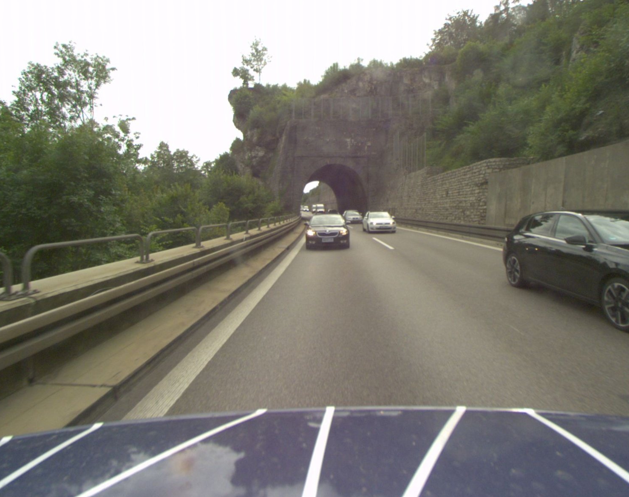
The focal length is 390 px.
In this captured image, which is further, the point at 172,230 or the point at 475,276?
the point at 172,230

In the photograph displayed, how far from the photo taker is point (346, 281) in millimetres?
9163

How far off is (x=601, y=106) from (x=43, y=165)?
20.2m

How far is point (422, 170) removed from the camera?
3300cm

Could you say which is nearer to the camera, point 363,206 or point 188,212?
point 188,212

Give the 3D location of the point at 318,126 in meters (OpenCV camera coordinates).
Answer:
(0.83, -16.98, 52.71)

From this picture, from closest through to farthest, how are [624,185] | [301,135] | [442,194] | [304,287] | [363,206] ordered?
[304,287], [624,185], [442,194], [301,135], [363,206]

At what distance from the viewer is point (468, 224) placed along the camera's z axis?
20319 millimetres

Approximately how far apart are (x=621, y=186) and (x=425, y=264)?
213 inches

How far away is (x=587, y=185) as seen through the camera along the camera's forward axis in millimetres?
10937

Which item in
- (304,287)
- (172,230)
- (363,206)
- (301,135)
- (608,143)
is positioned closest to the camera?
(304,287)

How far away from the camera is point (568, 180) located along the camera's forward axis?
11820mm

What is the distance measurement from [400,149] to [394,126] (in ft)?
32.6

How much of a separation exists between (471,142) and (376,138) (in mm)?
21059

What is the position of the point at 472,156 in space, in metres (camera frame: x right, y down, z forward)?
(13.95, -8.01, 32.50)

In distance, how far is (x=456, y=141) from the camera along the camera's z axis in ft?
140

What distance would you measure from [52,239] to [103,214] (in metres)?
1.69

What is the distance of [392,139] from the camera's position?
50.4 m

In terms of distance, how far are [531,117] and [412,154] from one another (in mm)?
10751

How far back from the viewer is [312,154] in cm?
5264

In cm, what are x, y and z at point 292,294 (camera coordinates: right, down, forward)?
(-40, 90, 791)

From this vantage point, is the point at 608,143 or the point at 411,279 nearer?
the point at 411,279

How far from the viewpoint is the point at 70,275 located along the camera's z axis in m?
17.0
